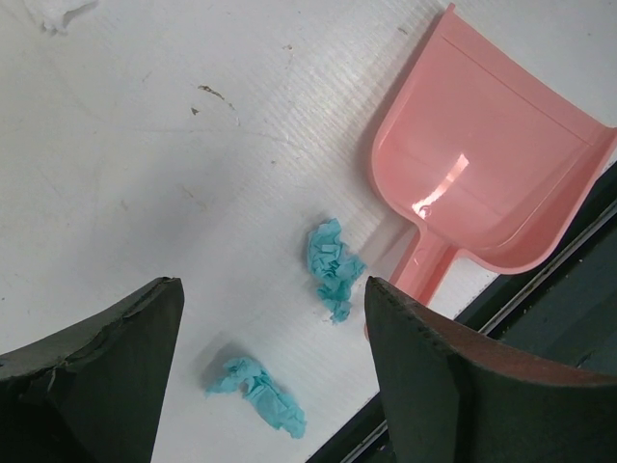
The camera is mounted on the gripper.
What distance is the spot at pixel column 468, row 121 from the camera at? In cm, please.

28.6

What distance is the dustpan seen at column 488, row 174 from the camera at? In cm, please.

29.4

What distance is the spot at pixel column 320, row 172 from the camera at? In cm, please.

28.3

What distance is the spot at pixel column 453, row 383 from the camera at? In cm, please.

7.6

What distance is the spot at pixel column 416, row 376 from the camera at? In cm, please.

9.5

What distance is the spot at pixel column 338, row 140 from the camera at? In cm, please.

28.0

